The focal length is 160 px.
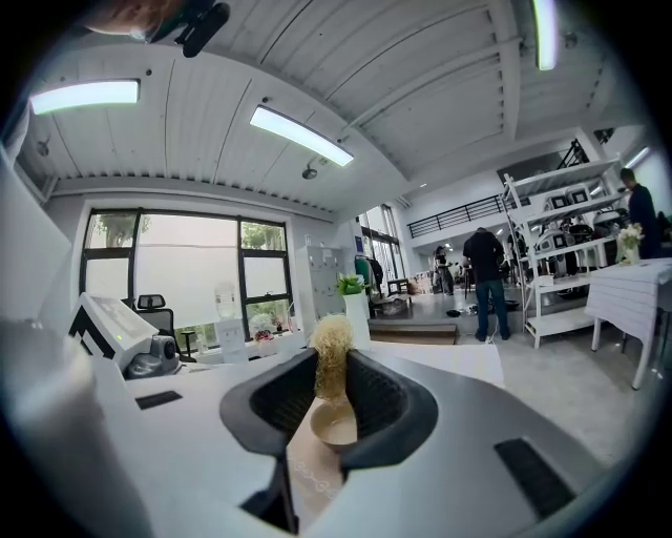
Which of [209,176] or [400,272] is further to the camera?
[400,272]

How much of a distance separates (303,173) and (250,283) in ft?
6.215

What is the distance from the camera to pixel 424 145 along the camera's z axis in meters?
1.737

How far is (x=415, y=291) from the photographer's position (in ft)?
18.064

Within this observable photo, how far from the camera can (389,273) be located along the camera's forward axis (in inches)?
206.51

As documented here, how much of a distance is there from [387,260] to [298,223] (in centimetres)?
355.2

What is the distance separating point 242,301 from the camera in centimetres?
233.5

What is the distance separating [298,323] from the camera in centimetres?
279.7

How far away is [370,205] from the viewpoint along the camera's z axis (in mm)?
3014

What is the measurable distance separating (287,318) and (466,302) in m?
3.583

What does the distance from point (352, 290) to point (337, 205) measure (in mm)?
3116

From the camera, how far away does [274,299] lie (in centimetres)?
275.4

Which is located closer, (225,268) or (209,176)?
(209,176)

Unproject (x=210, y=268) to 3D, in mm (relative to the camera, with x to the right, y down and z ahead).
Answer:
(-1889, -62, 2115)

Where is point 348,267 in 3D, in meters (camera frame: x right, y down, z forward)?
(0.360, -0.111, 3.514)

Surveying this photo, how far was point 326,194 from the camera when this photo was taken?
285.1 cm

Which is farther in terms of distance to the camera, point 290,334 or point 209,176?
point 290,334
